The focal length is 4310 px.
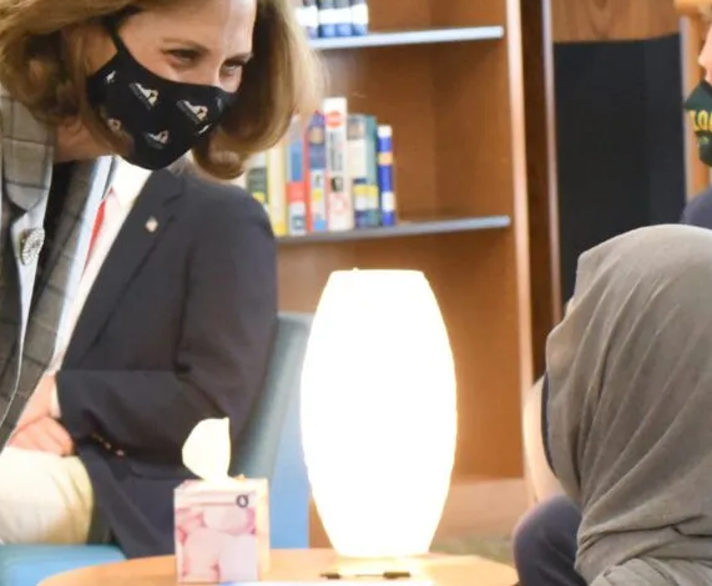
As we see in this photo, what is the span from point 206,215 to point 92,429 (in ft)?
1.32

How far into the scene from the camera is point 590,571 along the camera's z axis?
3247 millimetres

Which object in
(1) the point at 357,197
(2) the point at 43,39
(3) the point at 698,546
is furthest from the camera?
(1) the point at 357,197

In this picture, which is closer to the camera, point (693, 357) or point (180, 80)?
point (693, 357)

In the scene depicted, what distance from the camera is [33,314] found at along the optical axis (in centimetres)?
399

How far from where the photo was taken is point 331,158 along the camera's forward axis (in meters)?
10.3

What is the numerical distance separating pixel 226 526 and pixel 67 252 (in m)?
2.13

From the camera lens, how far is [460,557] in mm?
6376

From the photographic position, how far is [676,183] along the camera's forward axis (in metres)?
11.1

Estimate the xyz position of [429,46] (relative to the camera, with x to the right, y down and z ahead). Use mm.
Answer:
(185, -620, 10849)

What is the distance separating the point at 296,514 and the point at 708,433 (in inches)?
161

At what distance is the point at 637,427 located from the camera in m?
3.18

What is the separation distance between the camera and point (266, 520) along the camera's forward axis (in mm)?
6216

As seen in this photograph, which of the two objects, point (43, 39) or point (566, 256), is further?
point (566, 256)

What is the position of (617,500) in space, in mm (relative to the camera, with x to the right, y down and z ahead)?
(194, 154, 3185)

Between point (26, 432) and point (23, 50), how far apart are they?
349 cm

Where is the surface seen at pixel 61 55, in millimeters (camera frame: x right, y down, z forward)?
(-262, -212, 3843)

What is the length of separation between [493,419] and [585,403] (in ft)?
25.0

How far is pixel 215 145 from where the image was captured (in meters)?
4.23

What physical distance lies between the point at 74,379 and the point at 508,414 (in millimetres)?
3758

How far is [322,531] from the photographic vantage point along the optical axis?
10.2 metres

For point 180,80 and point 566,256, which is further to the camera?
point 566,256

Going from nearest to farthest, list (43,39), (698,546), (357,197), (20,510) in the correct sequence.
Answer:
(698,546), (43,39), (20,510), (357,197)
